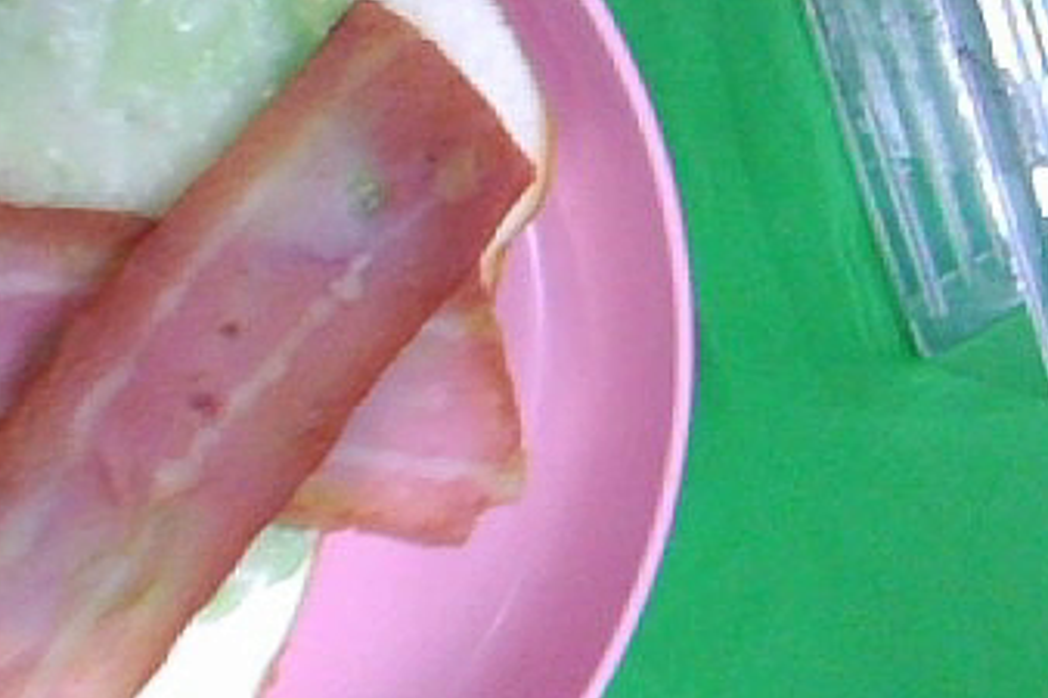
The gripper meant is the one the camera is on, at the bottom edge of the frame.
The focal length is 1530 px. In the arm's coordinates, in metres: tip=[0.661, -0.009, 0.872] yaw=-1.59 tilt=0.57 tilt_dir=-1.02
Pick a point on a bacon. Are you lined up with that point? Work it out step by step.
Bacon: pixel (35, 587)
Going straight down, the gripper lands at: (43, 455)
Gap right in the image ≈ -0.001 m
Gap up in the image ≈ -0.019 m
Image right, in the arm's axes = (cos(yaw), sin(yaw)) = (cos(-1.59), sin(-1.59)) = (-0.019, -1.000)
Image up, in the arm's axes = (-sin(yaw), cos(yaw)) = (1.000, -0.019)
Move = gap right × image right + gap up × image up = -0.001 × (-0.019, -1.000) + (-0.019) × (1.000, -0.019) = (-0.019, 0.001) m
Target = tip + move = (0.661, -0.009) + (-0.019, 0.001) = (0.642, -0.008) m
Distance to move = √((-0.019)² + 0.001²) = 0.019 m
Lined up (within 0.02 m)? 0.019 < 0.02, so yes
